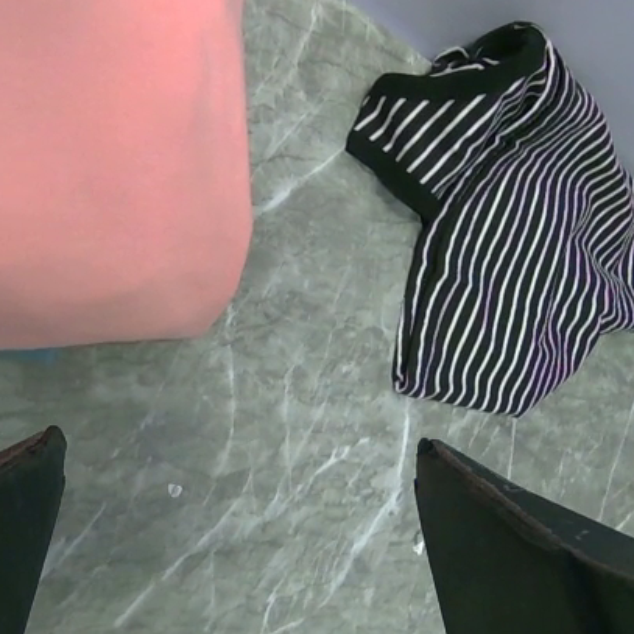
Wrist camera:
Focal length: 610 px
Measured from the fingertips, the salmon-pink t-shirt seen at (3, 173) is 10.1cm away.
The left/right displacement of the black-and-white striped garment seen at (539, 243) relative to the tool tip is 17.8cm to the right.
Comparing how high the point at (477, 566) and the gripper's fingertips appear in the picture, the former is lower.
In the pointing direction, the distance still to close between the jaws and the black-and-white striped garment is 23.0cm.
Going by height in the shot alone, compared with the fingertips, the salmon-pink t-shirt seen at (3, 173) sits higher.
